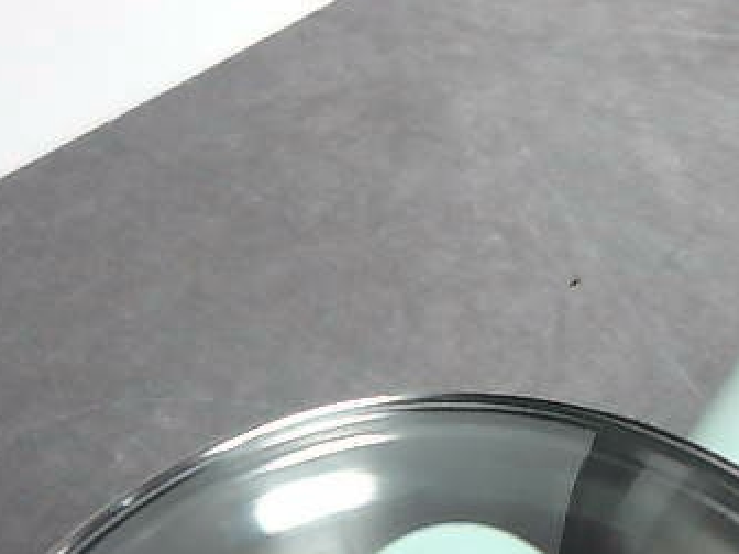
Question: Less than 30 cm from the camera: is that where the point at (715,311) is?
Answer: no

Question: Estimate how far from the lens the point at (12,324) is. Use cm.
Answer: Looks like 44.9 cm.

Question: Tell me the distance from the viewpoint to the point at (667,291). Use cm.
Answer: The camera is 44.9 cm from the point at (667,291).

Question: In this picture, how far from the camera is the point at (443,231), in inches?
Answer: It's roughly 19.4 in from the lens.

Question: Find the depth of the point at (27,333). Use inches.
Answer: Somewhere near 17.5 in.

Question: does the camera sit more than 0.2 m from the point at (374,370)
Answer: yes

